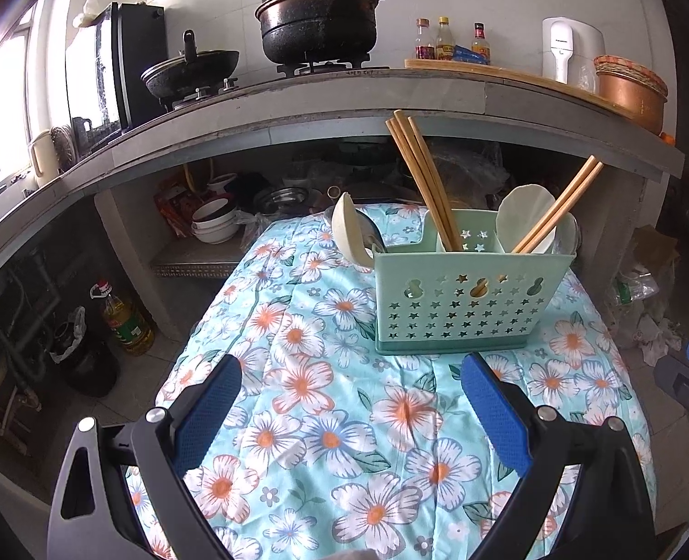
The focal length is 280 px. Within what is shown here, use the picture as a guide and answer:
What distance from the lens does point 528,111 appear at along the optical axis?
31.7 cm

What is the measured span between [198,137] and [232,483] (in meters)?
0.537

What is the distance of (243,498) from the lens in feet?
0.565

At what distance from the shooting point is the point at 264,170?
1054mm

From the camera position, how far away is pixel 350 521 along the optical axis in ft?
0.517

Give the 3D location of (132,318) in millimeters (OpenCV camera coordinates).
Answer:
(-839, 152, 869)

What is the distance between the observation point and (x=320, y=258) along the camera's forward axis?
1.365ft

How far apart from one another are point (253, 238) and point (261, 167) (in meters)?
0.505

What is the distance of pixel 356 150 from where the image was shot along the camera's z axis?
77.8 cm

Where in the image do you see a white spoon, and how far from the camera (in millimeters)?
[526, 212], 222 millimeters

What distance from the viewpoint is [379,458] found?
20.0 cm

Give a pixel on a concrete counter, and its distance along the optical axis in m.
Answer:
[350, 107], 0.375 m

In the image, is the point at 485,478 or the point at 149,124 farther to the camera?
the point at 149,124

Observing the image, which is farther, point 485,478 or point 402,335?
point 402,335

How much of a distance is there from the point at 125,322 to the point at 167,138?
78.6 cm

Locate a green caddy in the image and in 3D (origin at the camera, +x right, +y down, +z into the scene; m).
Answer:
(471, 300), at (0.113, 0.019, 0.232)

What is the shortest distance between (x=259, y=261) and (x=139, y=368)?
34.30 inches

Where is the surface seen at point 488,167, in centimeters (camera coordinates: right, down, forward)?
(30.0, -23.7, 50.1)

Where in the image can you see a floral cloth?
(304,401)

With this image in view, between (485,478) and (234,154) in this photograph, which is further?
(234,154)

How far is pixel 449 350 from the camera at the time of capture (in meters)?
0.286
